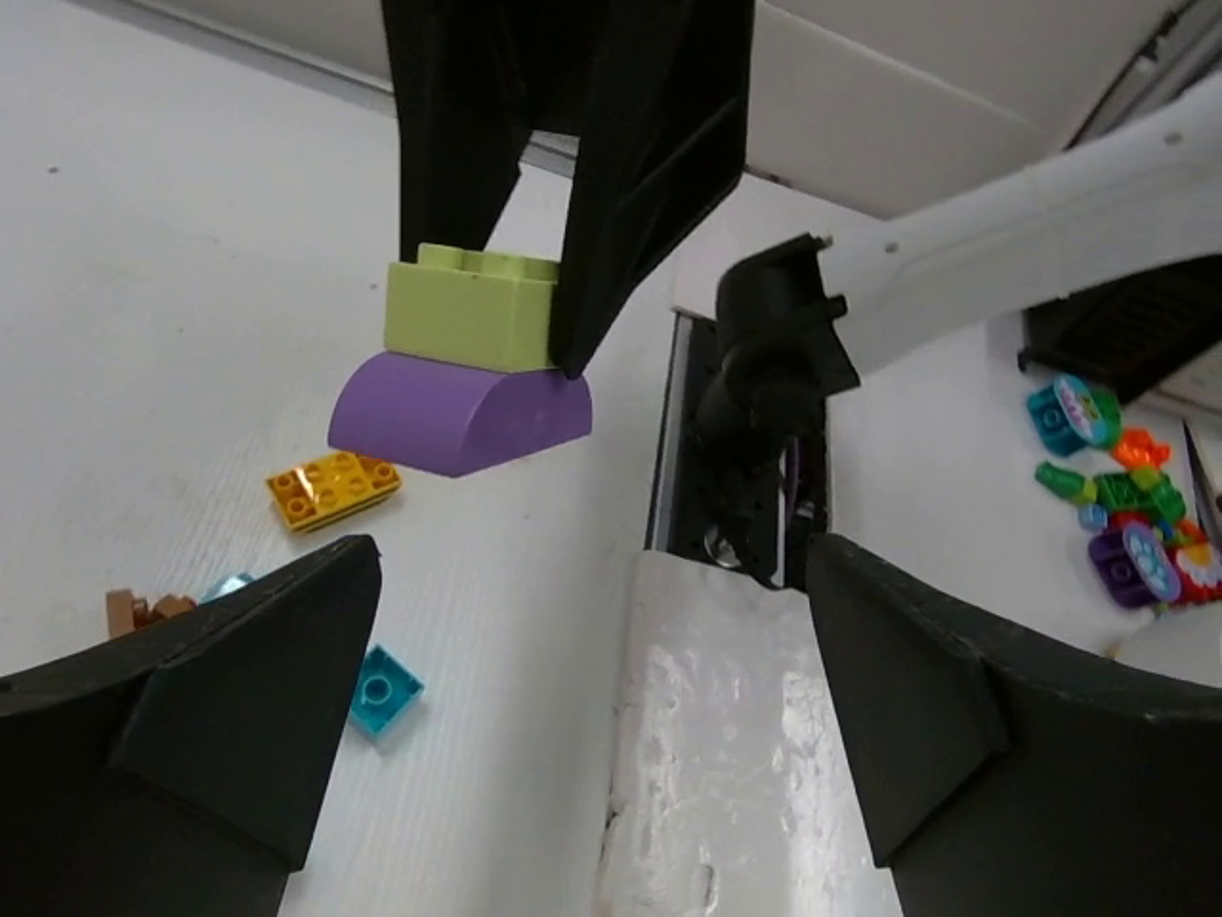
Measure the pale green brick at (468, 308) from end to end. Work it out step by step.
Real size: about 3.5 cm
Endpoints: (387, 298), (548, 318)
Size in pixels = sqrt((548 - 387)^2 + (318 - 298)^2) = 162 px
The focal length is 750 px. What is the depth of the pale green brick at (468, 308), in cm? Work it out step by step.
Distance = focal length * real size / size in pixels = 750 * 3.5 / 162 = 16.2 cm
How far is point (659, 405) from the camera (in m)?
0.514
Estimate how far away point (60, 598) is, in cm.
34.5
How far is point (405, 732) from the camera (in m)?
0.362
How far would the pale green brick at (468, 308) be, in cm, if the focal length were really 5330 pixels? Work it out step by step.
Distance = focal length * real size / size in pixels = 5330 * 3.5 / 162 = 115.2 cm
